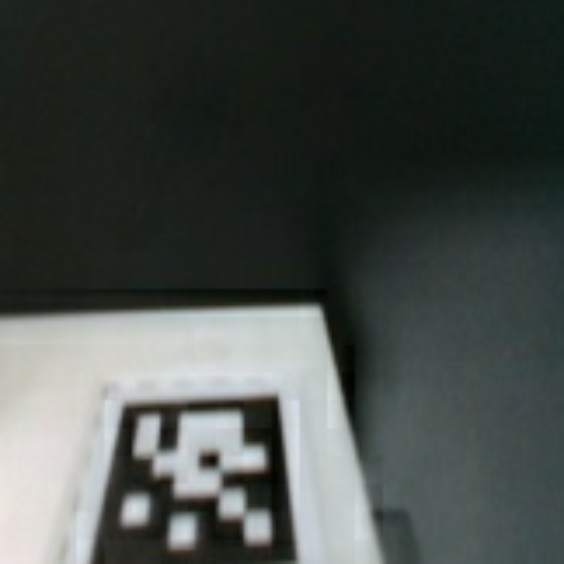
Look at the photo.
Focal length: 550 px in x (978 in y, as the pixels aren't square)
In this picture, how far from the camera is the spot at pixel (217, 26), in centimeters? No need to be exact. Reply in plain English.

Measured from the camera, the spot at pixel (217, 26) is 8 centimeters away.

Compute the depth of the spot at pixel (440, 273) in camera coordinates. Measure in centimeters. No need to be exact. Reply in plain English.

In this image, the depth of the spot at pixel (440, 273) is roughly 9 centimeters.

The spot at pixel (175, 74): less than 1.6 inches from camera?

No

